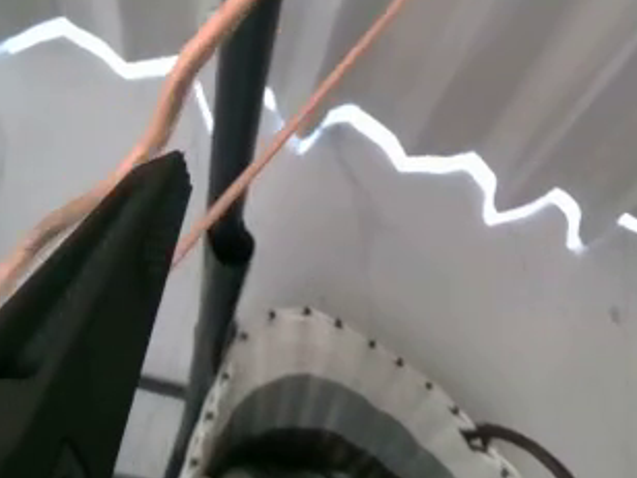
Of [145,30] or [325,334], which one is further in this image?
[145,30]

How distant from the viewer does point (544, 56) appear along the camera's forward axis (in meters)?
1.027

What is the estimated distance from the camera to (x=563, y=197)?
133.4 cm

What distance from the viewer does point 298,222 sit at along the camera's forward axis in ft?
4.088

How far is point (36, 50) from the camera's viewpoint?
1.282m

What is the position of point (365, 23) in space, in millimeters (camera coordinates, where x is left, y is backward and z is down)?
(-75, -1043, -343)

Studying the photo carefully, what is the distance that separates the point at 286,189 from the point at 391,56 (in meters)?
0.321

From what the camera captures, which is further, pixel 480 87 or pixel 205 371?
pixel 480 87

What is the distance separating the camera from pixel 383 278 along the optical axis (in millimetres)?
1231

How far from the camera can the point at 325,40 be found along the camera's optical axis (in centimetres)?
107.9

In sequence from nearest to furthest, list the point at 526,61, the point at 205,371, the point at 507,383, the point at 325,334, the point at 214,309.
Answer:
the point at 214,309 → the point at 205,371 → the point at 325,334 → the point at 526,61 → the point at 507,383

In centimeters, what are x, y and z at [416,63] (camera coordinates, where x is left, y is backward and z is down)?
(-16.7, -110.6, -29.8)

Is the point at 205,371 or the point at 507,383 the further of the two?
the point at 507,383

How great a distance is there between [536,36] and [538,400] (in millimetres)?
641

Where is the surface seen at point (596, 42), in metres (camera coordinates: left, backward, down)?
(-0.420, -0.953, -0.296)

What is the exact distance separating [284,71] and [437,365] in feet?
1.928

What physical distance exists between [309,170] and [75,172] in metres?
0.412

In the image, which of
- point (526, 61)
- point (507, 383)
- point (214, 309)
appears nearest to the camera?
point (214, 309)

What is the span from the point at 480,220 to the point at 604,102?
368mm

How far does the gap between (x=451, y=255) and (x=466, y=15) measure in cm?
47.5

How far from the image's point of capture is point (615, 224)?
1.325 meters

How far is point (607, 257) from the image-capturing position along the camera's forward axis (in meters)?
1.348

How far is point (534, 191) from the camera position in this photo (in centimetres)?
130.6
